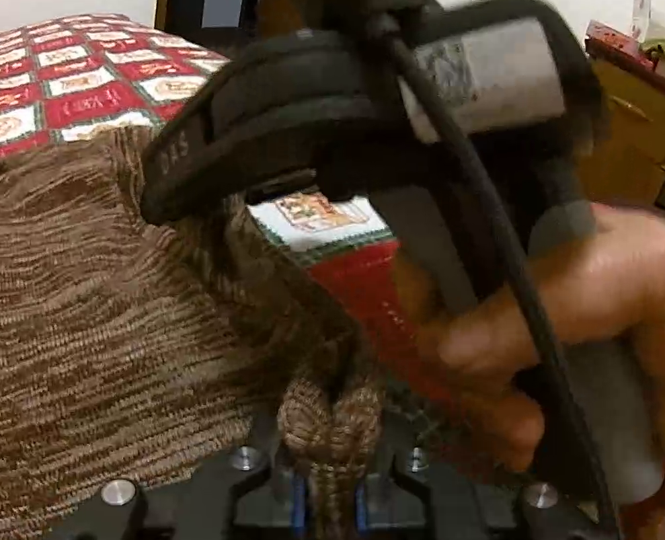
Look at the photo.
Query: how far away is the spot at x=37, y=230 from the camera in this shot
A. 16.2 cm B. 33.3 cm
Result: A
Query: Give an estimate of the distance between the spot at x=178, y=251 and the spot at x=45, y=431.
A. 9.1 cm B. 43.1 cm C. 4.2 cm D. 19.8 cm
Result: A
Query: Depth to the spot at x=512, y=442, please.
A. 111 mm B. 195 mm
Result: A
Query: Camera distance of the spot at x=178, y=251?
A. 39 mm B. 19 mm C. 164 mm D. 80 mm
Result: C
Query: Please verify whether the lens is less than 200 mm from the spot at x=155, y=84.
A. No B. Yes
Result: A
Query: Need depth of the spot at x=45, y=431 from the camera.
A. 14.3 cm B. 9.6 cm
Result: B
